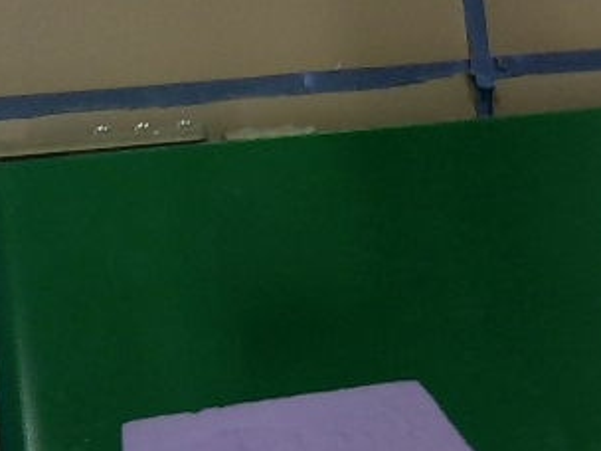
Q1. Which is closer to the camera if you compare the spot at (123, 123) and the spot at (171, 402)?
A1. the spot at (171, 402)

Q2. Compute the norm of the vector from the green belt near (441, 319) to the spot at (147, 226). In mm, please.
A2. 104 mm

Q3. Find the real distance, not the image one, between the spot at (123, 123) and the spot at (76, 28). In mm, please.
A3. 44 mm

Q4. which is deeper the green belt near (441, 319) or the spot at (372, 90)
A4. the spot at (372, 90)

